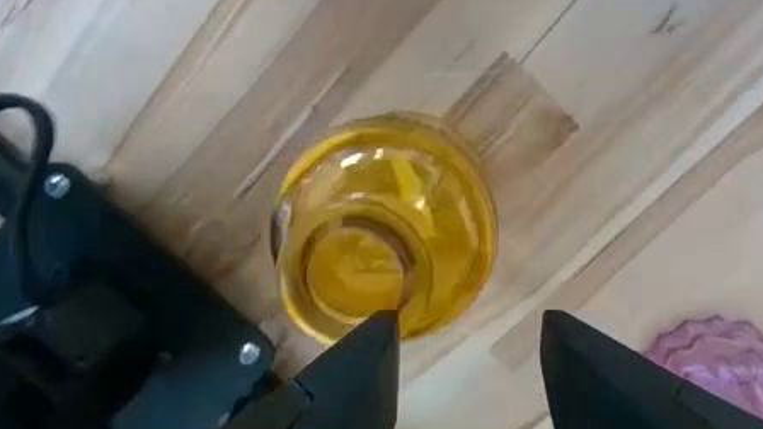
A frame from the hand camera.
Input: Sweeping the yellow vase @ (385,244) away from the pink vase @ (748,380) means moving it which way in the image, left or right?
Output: left
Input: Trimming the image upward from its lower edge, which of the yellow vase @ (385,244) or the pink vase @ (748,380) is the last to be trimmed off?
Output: the yellow vase
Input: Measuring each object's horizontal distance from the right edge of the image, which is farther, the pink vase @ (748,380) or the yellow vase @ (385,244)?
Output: the yellow vase
